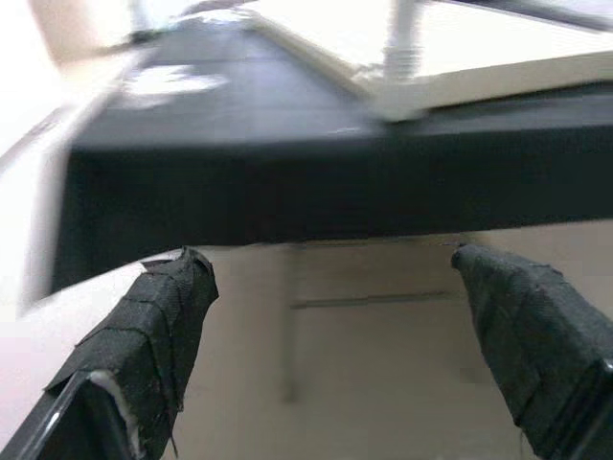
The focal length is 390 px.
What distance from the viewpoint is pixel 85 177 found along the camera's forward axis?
13.06 inches

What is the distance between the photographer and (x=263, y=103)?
43.7cm

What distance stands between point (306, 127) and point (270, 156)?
0.213 feet

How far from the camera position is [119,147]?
13.31 inches

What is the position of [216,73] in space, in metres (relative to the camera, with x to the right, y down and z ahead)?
(-0.125, -0.216, 0.530)

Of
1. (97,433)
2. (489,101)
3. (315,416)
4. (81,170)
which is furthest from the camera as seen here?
(315,416)

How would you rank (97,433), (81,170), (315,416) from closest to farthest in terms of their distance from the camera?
(97,433) < (81,170) < (315,416)

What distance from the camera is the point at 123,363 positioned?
0.200 ft

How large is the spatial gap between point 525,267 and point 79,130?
0.406m

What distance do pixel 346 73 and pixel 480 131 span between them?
18.5 cm

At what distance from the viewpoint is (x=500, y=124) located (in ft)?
1.190

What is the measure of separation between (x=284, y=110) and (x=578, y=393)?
1.302ft

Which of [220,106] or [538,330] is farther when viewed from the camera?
[220,106]

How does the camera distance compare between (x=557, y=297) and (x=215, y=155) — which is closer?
(x=557, y=297)

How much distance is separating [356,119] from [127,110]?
0.242m

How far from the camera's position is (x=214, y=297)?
0.329 ft

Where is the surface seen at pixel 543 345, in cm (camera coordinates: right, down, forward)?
(4.2, 2.0, 7.0)

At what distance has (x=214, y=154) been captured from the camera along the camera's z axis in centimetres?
33.8

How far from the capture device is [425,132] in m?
0.358

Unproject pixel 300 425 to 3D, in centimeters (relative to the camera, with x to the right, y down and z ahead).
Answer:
(-1.8, 41.8, 84.5)

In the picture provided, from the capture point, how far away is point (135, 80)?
0.499 m

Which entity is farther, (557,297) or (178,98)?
(178,98)

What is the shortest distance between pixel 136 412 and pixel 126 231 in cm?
32.1
